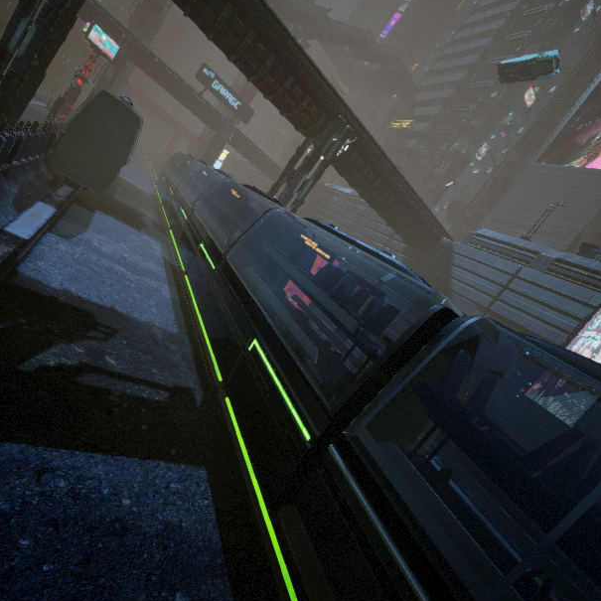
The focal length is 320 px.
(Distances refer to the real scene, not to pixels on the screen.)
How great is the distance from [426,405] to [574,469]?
1.83 meters

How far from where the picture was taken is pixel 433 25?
223 ft

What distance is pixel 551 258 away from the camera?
20.5m

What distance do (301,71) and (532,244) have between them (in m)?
19.0

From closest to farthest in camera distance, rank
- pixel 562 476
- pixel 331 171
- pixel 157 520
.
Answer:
pixel 562 476
pixel 157 520
pixel 331 171

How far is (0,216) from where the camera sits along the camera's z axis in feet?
34.8

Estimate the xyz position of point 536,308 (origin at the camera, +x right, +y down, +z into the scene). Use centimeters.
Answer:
(1456, 48, 1959)

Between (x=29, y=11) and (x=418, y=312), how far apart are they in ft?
88.3

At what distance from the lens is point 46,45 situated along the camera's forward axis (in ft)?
44.6

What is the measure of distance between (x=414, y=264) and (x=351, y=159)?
11.5m

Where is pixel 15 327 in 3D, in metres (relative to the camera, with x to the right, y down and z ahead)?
(-6.45, 0.60, 7.21)

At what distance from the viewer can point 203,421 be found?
27.9 feet

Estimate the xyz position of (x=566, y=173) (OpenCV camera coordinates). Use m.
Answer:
(27.60, -13.20, 32.75)

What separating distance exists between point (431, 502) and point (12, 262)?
1134 centimetres

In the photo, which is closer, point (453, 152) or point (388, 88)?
point (453, 152)

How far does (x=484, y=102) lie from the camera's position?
1772 inches

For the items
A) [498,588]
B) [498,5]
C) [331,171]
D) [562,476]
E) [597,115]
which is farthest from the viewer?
[331,171]

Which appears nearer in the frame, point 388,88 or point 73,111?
point 73,111

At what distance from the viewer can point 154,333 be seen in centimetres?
1081

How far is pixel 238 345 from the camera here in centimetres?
861

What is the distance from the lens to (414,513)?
12.4 ft

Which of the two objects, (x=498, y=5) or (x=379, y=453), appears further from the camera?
(x=498, y=5)

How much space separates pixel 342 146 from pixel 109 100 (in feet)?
42.9
